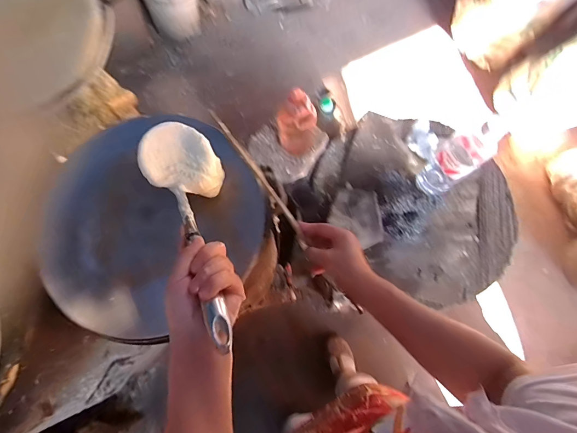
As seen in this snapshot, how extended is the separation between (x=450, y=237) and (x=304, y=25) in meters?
1.649

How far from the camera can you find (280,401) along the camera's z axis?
1.340m

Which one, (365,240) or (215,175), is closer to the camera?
(215,175)

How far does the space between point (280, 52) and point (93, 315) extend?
1.658 meters

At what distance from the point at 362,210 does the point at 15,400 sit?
650mm

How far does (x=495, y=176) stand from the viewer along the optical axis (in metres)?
0.689

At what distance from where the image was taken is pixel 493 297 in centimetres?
161.8

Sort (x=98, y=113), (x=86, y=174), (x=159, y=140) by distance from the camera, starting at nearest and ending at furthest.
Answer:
(x=159, y=140) → (x=86, y=174) → (x=98, y=113)

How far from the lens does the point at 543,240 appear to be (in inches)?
58.78

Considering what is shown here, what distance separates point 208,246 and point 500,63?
215.4cm

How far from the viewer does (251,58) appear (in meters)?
1.734

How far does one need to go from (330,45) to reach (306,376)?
1.737m

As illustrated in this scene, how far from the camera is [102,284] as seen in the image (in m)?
0.524

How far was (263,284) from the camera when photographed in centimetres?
84.3

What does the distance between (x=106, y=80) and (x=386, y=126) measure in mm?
747

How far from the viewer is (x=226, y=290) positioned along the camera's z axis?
0.335 m

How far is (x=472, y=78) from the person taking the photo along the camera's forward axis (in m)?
1.935

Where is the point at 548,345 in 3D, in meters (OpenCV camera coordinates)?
(1.100, 0.545, 1.398)

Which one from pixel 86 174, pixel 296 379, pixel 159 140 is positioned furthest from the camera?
pixel 296 379

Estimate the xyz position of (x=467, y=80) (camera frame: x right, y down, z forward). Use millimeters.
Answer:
(1062, -807, 1957)

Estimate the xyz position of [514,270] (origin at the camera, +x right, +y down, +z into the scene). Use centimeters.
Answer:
(99.2, 23.7, 144.8)

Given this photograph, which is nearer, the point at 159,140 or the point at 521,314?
the point at 159,140

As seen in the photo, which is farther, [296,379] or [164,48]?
[164,48]
